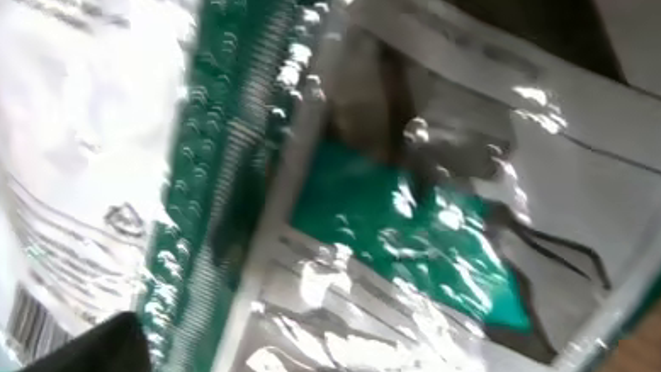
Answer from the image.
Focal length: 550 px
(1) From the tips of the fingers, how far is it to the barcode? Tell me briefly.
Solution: Distance from the fingertips to the barcode: 96 mm.
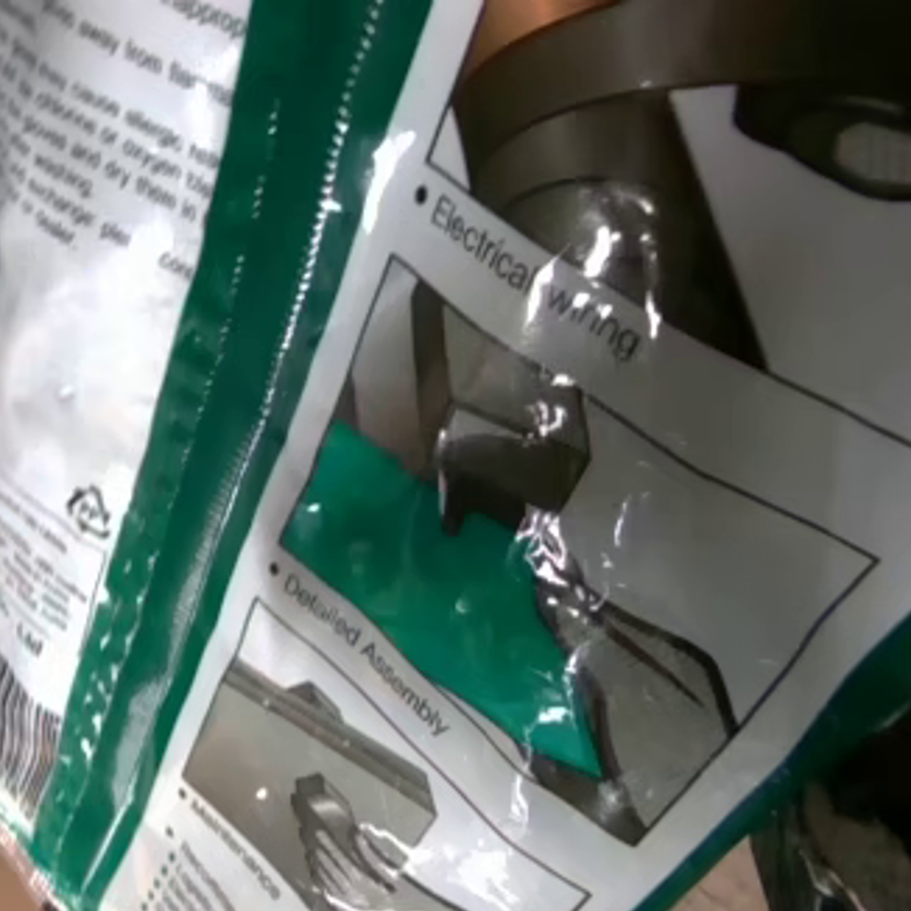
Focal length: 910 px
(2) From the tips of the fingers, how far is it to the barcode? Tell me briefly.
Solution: Distance from the fingertips to the barcode: 72 mm.
